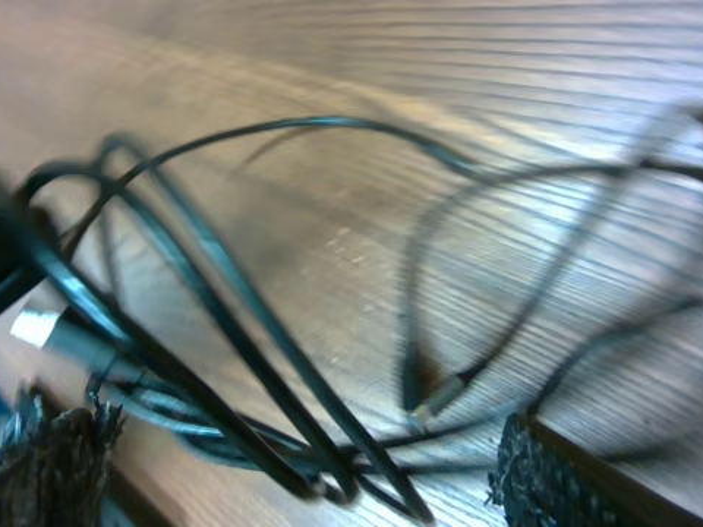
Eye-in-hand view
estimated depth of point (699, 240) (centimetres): 20.9
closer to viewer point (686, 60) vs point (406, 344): point (686, 60)
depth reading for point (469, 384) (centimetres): 25.7
